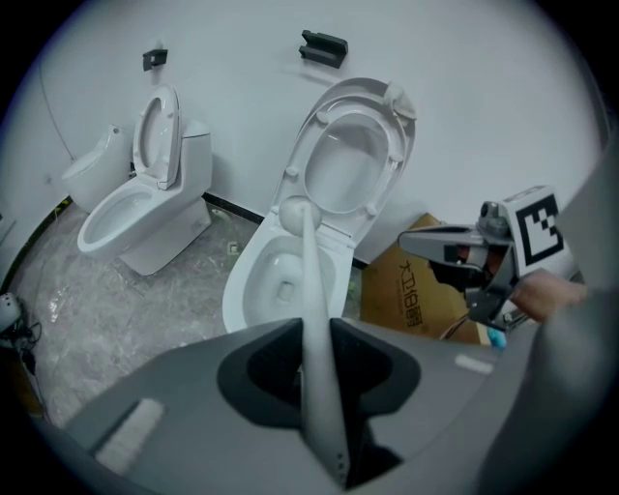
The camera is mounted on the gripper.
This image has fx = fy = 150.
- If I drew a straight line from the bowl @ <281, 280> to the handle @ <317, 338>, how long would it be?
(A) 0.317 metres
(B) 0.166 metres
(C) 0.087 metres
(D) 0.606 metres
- (D) 0.606 metres
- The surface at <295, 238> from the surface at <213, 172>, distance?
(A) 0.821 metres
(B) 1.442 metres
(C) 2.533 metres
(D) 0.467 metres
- (A) 0.821 metres
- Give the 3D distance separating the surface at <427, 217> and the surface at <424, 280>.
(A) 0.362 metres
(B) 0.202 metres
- (A) 0.362 metres
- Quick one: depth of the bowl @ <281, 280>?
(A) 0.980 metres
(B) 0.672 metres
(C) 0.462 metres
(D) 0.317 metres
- (B) 0.672 metres
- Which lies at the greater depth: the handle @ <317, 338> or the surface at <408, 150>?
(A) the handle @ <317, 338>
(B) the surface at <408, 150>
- (B) the surface at <408, 150>
